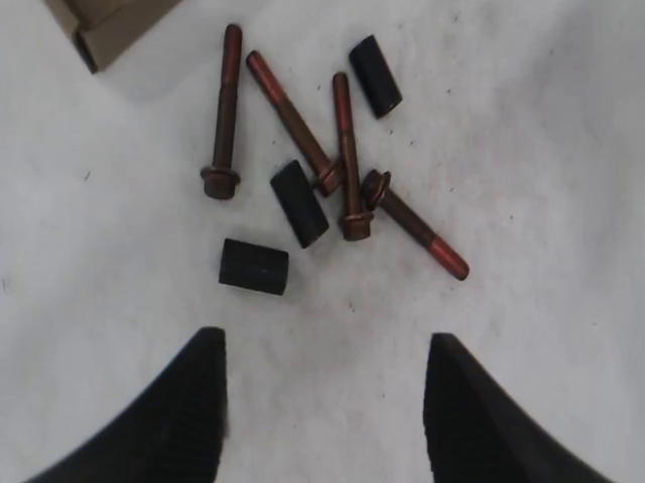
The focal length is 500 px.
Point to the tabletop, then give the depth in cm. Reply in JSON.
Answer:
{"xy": [544, 121], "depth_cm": 28.7}

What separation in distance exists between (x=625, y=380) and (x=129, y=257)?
0.900 ft

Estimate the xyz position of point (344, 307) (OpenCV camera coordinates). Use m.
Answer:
(0.010, 0.044, 0.248)

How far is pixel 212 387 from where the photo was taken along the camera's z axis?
0.335ft

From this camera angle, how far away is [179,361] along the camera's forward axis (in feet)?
0.33

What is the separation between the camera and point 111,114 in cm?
22.9

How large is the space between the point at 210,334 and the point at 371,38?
184 millimetres

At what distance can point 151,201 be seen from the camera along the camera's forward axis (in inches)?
9.06

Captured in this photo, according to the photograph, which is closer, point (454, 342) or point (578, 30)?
point (454, 342)

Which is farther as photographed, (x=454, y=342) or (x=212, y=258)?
(x=212, y=258)

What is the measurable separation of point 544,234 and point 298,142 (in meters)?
0.15

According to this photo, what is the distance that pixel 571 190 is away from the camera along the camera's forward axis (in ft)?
0.94

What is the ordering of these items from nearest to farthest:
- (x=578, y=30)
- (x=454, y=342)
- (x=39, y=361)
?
(x=454, y=342), (x=39, y=361), (x=578, y=30)

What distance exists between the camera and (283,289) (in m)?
0.22

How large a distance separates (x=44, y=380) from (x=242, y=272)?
9.3 centimetres

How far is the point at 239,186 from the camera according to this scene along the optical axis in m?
0.24

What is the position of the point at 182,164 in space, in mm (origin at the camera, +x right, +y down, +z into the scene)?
(-66, -26, 235)

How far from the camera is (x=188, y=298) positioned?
0.23 meters
